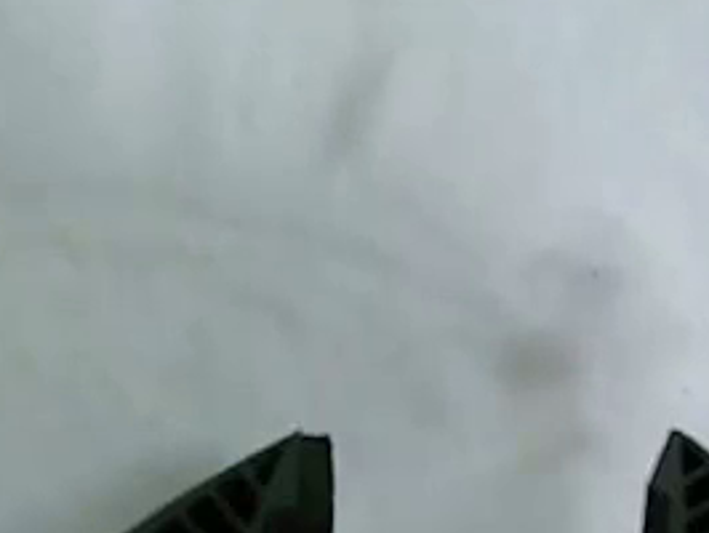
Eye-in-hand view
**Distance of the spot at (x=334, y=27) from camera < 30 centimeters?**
yes

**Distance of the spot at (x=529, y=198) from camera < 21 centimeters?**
yes

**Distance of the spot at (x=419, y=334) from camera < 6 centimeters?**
no

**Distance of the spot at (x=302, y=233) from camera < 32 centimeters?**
yes

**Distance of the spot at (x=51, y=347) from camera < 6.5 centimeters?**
no

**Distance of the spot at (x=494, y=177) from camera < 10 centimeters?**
no

